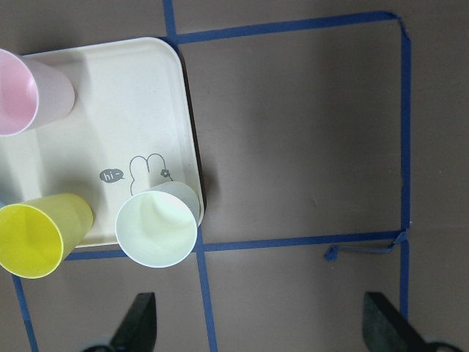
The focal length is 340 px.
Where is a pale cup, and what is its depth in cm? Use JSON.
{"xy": [158, 228], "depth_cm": 38.0}
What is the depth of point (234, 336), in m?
0.43
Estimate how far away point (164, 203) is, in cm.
39.2
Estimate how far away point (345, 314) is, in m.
0.42
